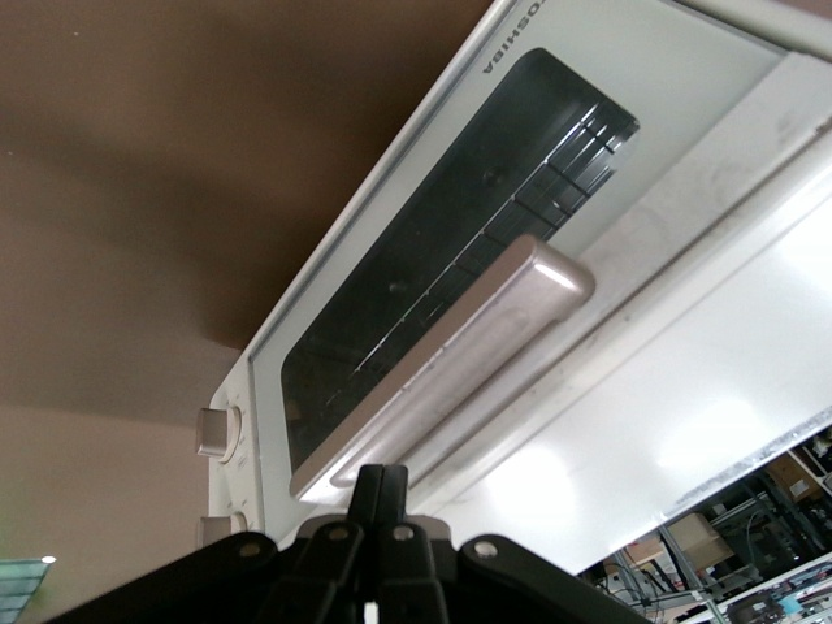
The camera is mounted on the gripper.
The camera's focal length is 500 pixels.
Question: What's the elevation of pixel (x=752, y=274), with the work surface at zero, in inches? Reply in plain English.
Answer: Relative to the work surface, the height of pixel (x=752, y=274) is 8.0 inches.

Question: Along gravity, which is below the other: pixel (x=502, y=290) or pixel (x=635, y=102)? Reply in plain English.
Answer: The one that's lower is pixel (x=635, y=102).

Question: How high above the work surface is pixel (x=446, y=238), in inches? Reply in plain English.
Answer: Measured up from the work surface, pixel (x=446, y=238) is at 3.2 inches.

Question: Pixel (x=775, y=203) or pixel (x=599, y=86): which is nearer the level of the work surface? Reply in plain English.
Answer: The one that's lower is pixel (x=599, y=86).

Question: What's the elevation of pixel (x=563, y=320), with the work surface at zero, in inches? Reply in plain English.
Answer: Pixel (x=563, y=320) is 7.3 inches above the work surface.

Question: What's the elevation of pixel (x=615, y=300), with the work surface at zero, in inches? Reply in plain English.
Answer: Pixel (x=615, y=300) is 7.5 inches above the work surface.

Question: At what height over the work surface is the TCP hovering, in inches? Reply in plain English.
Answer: To bring its tips level with the work surface, the hand must descend 8.1 inches.

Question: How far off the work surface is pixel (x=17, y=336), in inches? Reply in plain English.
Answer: Pixel (x=17, y=336) is 0.0 inches above the work surface.

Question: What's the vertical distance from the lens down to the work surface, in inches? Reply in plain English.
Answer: The lens's height over the work surface is 10.7 inches.

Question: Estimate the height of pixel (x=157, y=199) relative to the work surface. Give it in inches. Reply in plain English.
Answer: Relative to the work surface, the height of pixel (x=157, y=199) is 0.0 inches.

